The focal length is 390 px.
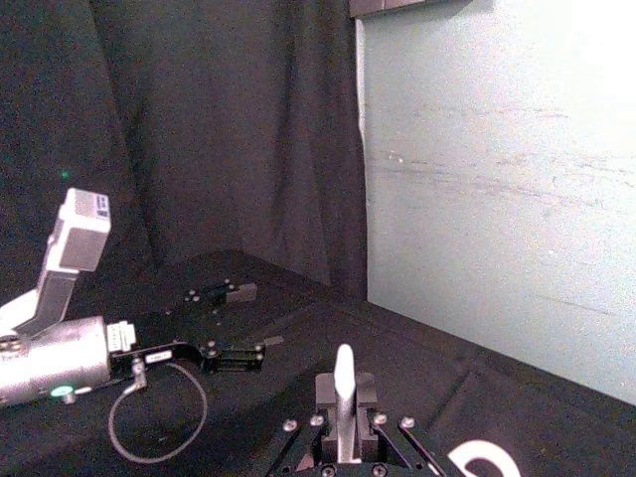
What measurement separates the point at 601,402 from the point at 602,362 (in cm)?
35.5

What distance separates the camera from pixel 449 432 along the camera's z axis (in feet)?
1.282

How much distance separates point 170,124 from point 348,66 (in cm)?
39.0

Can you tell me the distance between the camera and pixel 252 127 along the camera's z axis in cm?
82.9

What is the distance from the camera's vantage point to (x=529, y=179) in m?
0.693

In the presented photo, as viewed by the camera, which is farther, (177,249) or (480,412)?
(177,249)

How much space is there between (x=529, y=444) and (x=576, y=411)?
0.241 feet

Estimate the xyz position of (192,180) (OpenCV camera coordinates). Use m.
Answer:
(-0.258, -0.121, 0.805)

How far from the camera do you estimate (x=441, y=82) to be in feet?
2.467

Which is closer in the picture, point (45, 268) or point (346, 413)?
point (346, 413)

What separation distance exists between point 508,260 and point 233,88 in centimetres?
64.2

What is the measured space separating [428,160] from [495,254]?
234 mm

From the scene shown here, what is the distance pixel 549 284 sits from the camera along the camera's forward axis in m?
0.718

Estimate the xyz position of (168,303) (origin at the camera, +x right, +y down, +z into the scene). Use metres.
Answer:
(-0.258, 0.112, 0.678)

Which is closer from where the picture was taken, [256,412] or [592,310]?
[256,412]

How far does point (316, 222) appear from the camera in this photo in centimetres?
95.0

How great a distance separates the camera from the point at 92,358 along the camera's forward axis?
0.316 m

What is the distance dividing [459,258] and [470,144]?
0.782ft

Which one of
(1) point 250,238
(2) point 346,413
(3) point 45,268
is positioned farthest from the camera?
(1) point 250,238

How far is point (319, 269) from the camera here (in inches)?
38.96

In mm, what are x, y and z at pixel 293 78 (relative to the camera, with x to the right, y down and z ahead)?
(-50, -340, 824)

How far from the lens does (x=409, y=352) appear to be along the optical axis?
0.505m

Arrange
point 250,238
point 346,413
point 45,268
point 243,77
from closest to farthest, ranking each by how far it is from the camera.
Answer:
point 346,413, point 45,268, point 243,77, point 250,238
